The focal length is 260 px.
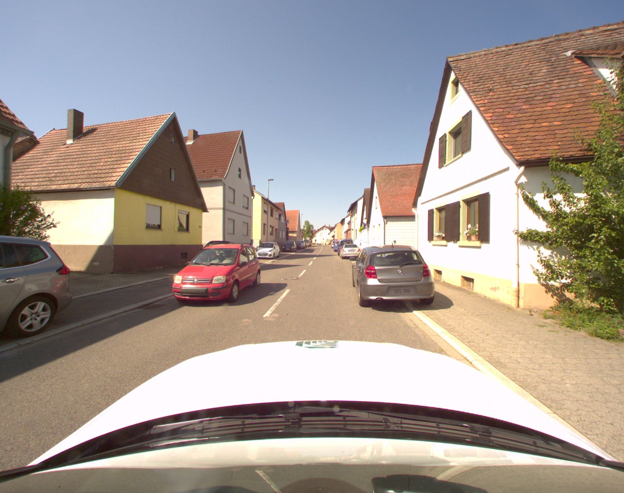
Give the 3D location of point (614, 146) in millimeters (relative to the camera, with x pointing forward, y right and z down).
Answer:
(4750, 5559, -1821)

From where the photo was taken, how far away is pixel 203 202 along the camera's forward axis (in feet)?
58.1

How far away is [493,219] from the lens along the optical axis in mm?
6728

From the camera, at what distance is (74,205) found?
11479mm

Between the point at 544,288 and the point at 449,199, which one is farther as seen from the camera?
the point at 449,199

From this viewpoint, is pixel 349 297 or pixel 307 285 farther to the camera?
pixel 307 285

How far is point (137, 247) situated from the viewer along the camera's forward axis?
12152 mm

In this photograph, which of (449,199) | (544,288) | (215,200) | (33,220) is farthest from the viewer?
(215,200)

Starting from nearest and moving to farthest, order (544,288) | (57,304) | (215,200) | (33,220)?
1. (57,304)
2. (544,288)
3. (33,220)
4. (215,200)

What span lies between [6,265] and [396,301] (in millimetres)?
7226

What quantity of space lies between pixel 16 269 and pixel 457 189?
10684 mm

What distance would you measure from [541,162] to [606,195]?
3.97 feet

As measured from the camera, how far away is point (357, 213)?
37.7 meters

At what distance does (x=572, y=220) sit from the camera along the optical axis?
15.4 ft

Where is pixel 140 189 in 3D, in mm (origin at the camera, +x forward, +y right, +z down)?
(12289, -8046, -2654)

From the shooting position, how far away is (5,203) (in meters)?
6.38

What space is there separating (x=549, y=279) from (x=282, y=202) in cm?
4793

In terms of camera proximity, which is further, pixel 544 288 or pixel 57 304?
pixel 544 288

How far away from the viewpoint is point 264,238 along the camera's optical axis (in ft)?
118

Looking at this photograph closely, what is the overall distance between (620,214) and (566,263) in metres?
1.19

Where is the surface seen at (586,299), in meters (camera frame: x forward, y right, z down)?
(4.49, 4.71, 0.89)

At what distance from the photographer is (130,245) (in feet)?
38.8

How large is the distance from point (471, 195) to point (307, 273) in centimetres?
773
